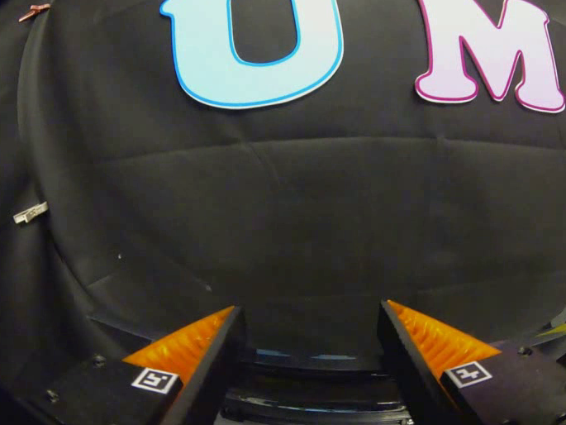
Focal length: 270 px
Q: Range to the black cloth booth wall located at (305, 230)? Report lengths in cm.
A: Around 49.8 cm.
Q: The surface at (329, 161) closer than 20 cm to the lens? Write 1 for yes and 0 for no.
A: 0
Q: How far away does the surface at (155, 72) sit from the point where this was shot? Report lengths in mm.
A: Approximately 387 mm.
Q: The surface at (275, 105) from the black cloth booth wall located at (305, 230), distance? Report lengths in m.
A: It's about 0.258 m.
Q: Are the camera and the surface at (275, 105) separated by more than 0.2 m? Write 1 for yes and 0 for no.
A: 1
